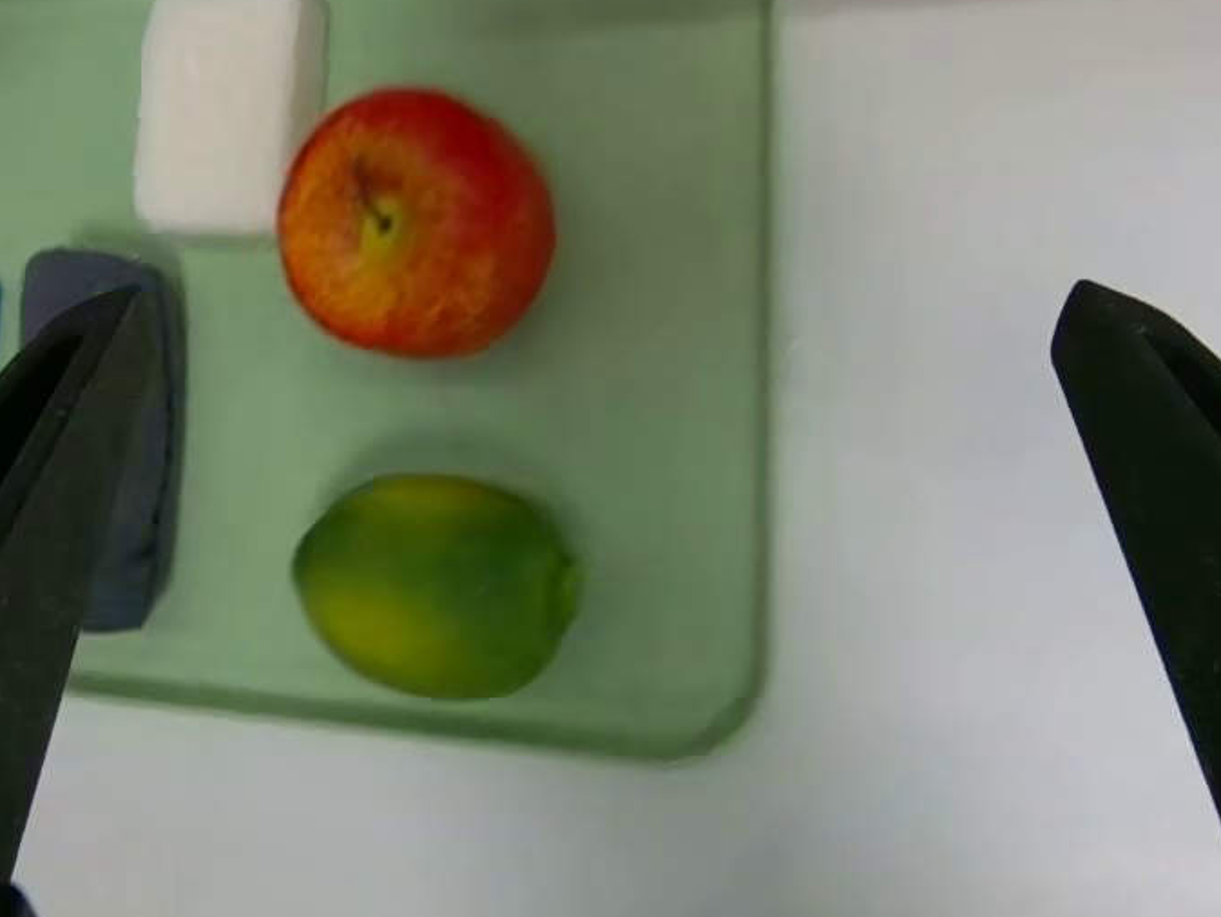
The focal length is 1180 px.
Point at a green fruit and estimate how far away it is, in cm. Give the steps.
Location: (437, 569)
Edge pixels: (298, 551), (569, 619)
Size in pixels = sqrt((569 - 298)^2 + (619 - 551)^2) = 279 px
Actual size: about 8.0 cm
Distance = focal length * actual size / size in pixels = 1180 * 8.0 / 279 = 33.8 cm
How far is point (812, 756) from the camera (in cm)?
33.9
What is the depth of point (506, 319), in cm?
33.3
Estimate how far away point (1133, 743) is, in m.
0.310
